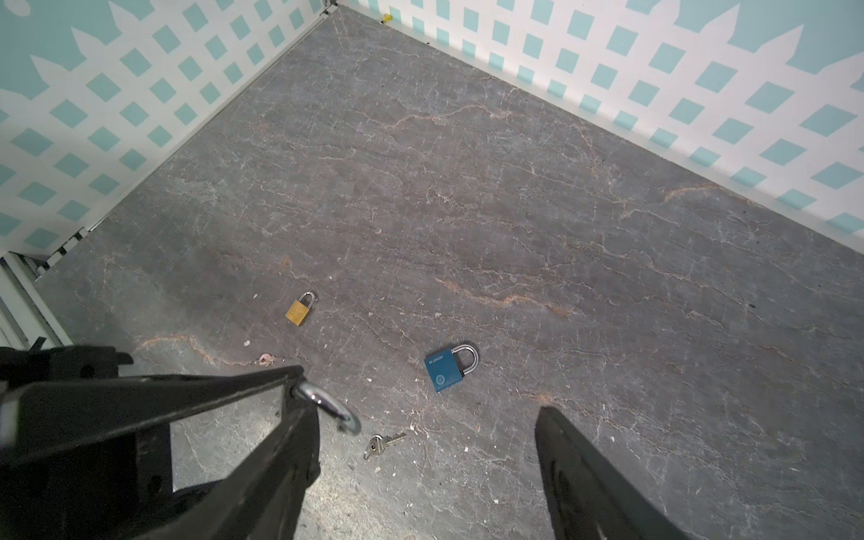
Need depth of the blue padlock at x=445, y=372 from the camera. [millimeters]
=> 355
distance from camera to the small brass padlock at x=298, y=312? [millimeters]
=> 400
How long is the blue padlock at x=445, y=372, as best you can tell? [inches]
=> 2.5
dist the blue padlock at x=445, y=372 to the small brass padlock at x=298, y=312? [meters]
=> 0.205
